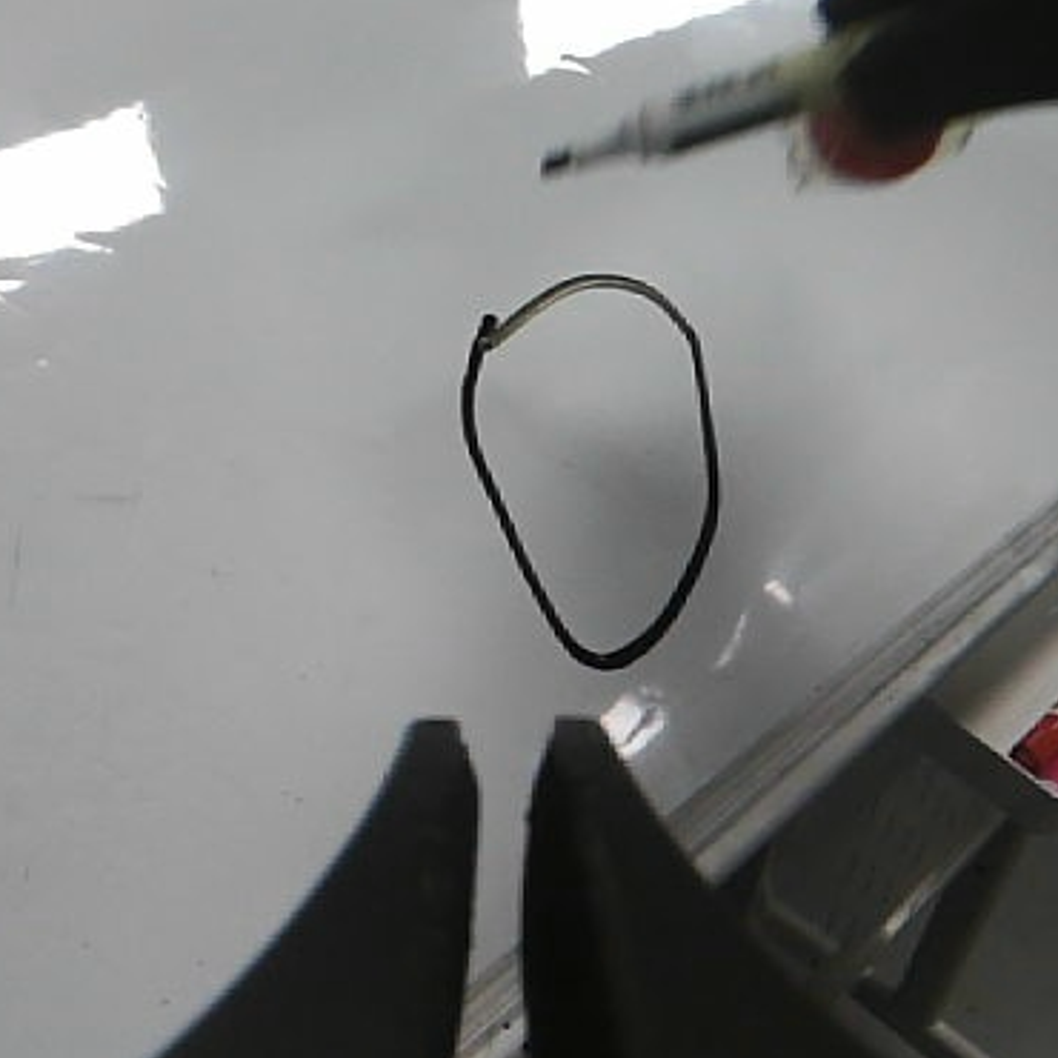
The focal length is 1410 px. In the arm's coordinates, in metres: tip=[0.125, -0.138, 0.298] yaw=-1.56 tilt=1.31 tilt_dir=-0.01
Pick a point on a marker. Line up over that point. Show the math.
Marker: pixel (693, 104)
Going straight down, the gripper lands at: (505, 821)
Error right in the image ≈ 0.044 m
Error up in the image ≈ 0.217 m
Image right, in the arm's axes = (cos(yaw), sin(yaw)) = (cos(-1.56), sin(-1.56)) = (0.011, -1.000)
Image up, in the arm's axes = (-sin(yaw), cos(yaw)) = (1.000, 0.011)
Move = error right * image right + error up * image up = 0.044 * (0.011, -1.000) + 0.217 * (1.000, 0.011) = (0.217, -0.042) m
New position = tip + move = (0.125, -0.138) + (0.217, -0.042) = (0.342, -0.180) m
Length of the move = sqrt(0.217^2 + (-0.042)^2) = 0.221 m
Lined up before the move (within 0.02 m)? 0.221 >= 0.02, so no
